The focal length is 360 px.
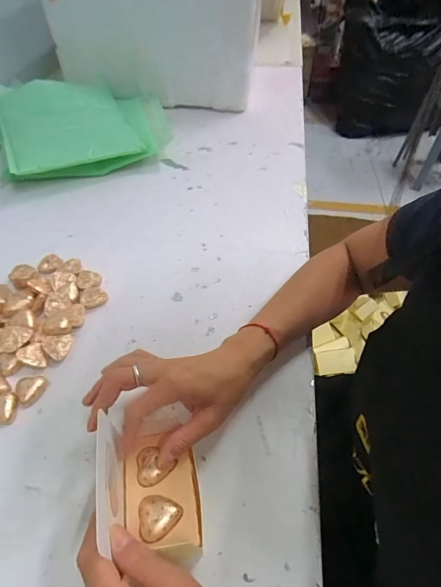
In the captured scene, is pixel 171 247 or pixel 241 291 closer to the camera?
pixel 241 291

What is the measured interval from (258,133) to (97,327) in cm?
57.7

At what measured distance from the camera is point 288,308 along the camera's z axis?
1.308 ft

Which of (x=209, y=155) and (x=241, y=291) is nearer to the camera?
(x=241, y=291)

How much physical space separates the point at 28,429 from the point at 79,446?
0.192 ft

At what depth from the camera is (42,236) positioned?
567 mm

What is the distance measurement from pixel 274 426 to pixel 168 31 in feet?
2.755

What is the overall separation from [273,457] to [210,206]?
42.6cm

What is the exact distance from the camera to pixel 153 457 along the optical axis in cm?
31.6

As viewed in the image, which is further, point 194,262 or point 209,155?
point 209,155

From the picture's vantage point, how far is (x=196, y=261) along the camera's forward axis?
0.534 meters

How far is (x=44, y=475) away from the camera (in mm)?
341

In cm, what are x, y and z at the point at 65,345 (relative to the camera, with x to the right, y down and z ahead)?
(-18.1, 6.1, 42.4)

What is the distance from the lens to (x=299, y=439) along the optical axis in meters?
0.363

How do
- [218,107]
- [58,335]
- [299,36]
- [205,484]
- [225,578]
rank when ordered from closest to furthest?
[225,578] < [205,484] < [58,335] < [218,107] < [299,36]

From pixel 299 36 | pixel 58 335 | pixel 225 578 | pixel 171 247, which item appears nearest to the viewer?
pixel 225 578

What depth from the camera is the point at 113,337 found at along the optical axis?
440 mm

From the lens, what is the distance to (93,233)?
57.3 cm

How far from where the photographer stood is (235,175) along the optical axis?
0.693m

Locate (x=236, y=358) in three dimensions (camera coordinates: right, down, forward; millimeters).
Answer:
(15, 61, 341)

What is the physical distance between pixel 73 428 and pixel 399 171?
2.330 metres

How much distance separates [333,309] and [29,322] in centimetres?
36.2

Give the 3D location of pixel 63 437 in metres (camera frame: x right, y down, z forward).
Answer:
(-0.158, 0.145, 0.366)
